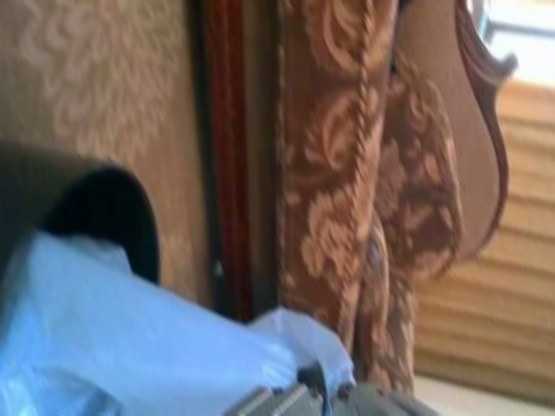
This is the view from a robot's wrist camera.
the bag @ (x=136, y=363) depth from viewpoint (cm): 22.9
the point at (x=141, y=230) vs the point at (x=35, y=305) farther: point at (x=141, y=230)
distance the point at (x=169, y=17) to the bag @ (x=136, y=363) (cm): 78.4
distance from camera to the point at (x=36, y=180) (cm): 31.8
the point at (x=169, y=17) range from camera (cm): 90.3
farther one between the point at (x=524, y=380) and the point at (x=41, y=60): point at (x=524, y=380)
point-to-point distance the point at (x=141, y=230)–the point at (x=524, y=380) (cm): 357.6
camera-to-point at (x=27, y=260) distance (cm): 29.6
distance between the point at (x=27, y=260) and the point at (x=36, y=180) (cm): 5.0
